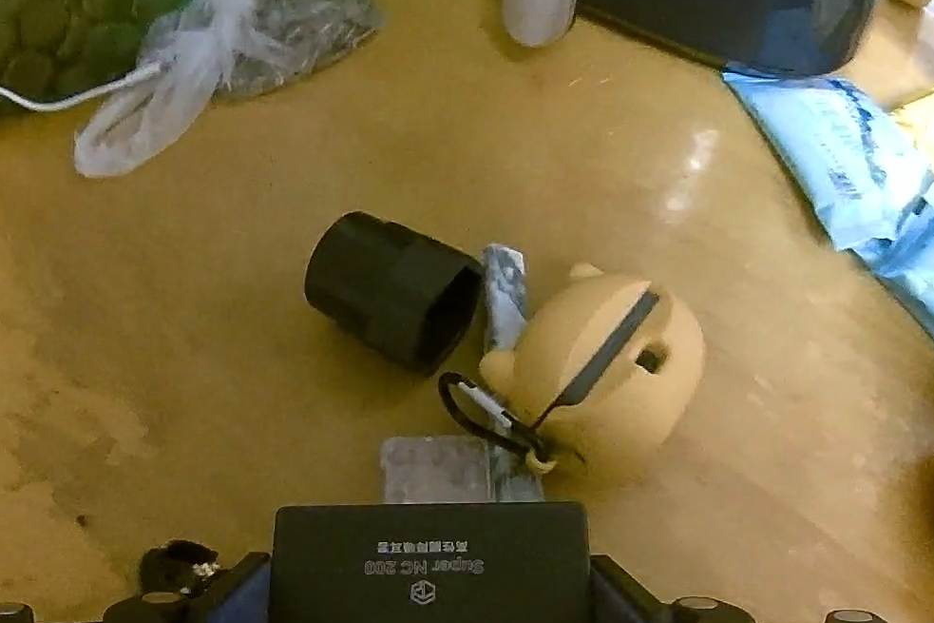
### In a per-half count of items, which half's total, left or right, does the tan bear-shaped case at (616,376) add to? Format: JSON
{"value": "right"}

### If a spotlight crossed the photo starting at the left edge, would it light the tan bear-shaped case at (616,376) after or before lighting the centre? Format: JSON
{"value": "after"}

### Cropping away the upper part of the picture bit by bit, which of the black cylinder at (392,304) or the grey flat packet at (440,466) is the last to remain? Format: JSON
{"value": "the grey flat packet"}

